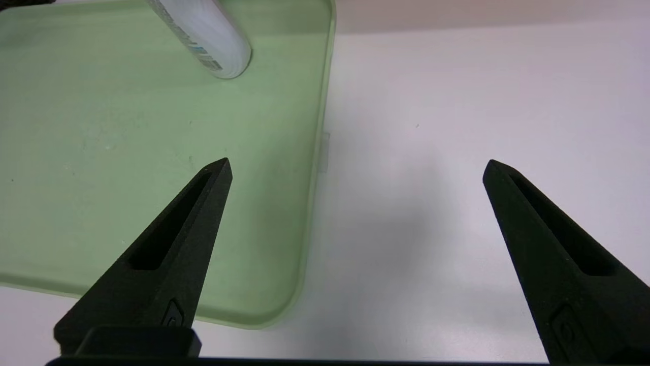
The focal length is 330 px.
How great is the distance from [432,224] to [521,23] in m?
0.162

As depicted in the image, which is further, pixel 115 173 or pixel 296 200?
pixel 115 173

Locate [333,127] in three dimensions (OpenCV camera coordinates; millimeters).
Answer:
(4, -43, 246)

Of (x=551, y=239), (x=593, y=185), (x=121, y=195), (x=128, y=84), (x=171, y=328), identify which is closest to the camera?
(x=171, y=328)

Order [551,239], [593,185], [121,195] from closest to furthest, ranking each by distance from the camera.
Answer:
[551,239] → [593,185] → [121,195]

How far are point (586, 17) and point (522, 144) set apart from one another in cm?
10.6

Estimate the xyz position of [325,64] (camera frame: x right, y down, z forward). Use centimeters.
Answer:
(-0.2, -9.5, 25.8)

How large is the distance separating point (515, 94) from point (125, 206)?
12.07 inches

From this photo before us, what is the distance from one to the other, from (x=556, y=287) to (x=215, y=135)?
24.4 centimetres

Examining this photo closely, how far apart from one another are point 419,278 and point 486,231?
0.170 feet

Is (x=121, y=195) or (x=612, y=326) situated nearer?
(x=612, y=326)

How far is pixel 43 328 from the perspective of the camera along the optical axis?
25.7 cm

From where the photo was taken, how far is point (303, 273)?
8.73 inches

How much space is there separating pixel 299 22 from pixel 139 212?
202 millimetres

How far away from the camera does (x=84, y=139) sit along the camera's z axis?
0.960 feet

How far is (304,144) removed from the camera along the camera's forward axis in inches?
9.65

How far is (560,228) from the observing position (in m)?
0.085

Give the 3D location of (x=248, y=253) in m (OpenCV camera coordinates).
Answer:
(-0.057, 0.048, 0.234)

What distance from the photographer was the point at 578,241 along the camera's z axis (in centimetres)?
8.1

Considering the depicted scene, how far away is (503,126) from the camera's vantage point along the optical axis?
0.221 meters

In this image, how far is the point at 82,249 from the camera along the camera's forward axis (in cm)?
26.5

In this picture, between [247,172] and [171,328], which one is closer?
[171,328]

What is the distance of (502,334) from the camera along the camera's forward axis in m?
0.191
